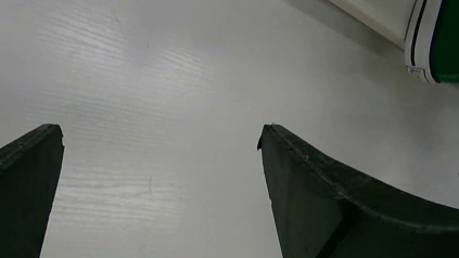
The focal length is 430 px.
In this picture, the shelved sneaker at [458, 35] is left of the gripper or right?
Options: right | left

right

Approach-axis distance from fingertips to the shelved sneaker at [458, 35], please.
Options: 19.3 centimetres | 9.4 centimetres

19.3 centimetres

